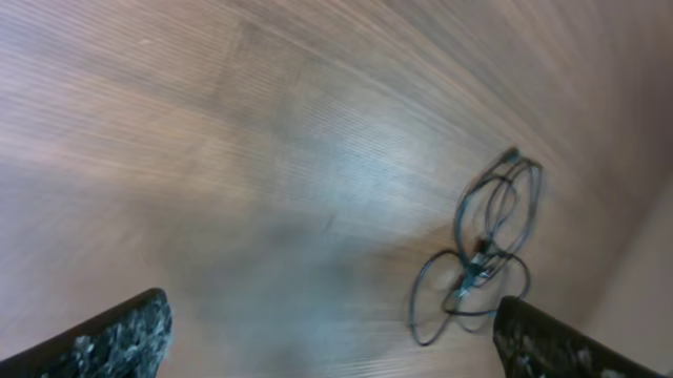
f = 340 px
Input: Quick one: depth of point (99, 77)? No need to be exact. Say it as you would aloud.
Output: Fourteen centimetres.
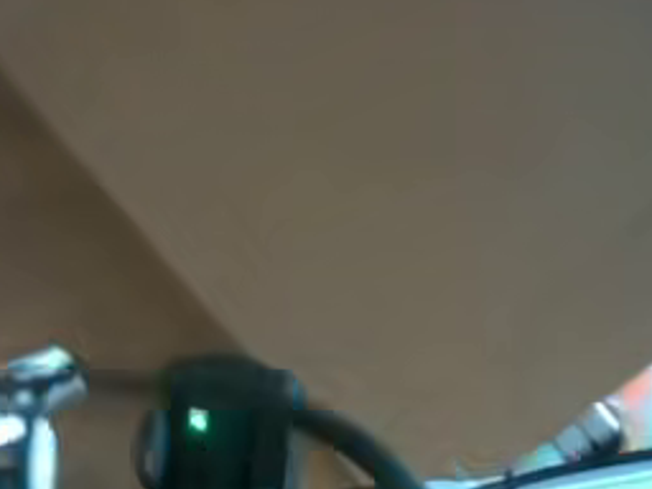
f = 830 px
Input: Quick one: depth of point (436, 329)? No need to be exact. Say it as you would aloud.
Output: Ninety-three centimetres.
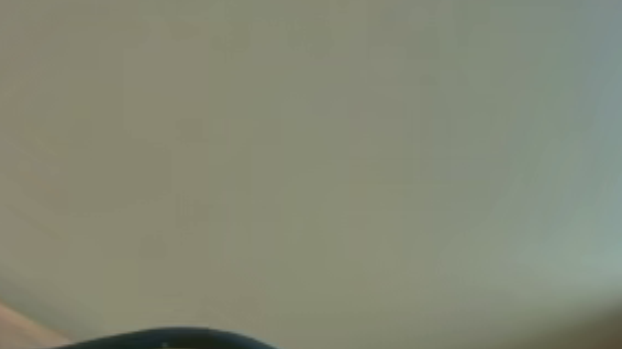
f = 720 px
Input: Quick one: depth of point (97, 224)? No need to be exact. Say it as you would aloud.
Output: Sixty-six centimetres.
